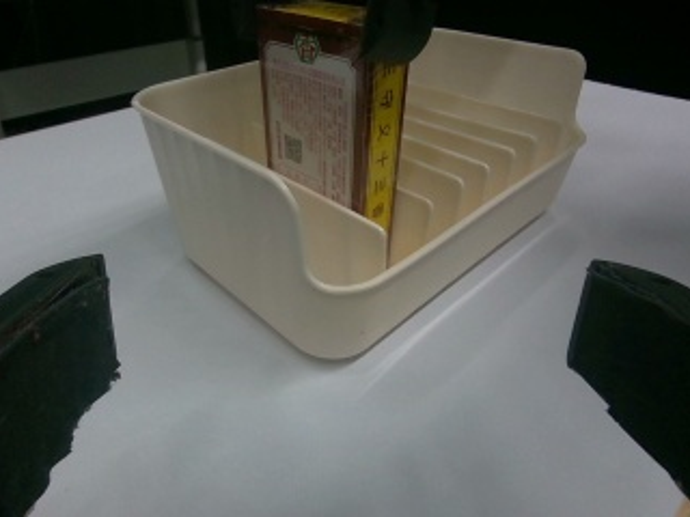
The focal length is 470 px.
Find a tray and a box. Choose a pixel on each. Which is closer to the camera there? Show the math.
Tray: at (460, 138), depth ≈ 25.2 cm
Box: at (333, 93), depth ≈ 17.6 cm
Depths: 17.6 < 25.2
Answer: box
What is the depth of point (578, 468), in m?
0.168
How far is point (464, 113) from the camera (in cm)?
31.1
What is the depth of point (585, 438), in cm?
17.7
